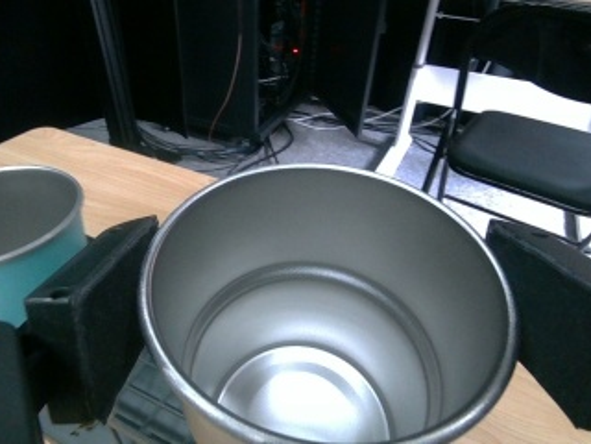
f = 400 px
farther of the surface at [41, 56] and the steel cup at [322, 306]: surface at [41, 56]
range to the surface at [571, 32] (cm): 76.8
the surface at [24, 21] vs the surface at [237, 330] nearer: surface at [237, 330]
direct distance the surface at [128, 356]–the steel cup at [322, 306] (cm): 6.8
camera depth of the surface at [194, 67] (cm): 153.0
